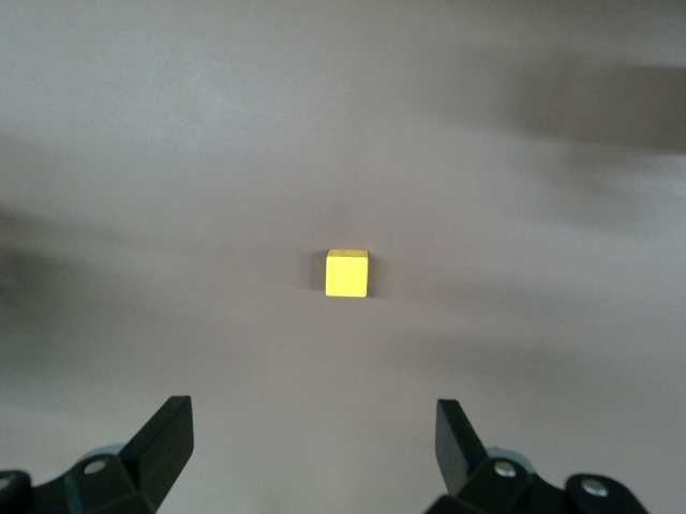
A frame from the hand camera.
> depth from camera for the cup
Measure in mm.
Cup not visible.
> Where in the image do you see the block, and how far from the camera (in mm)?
<347, 273>, 492 mm
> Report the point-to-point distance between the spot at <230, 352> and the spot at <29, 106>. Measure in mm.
409
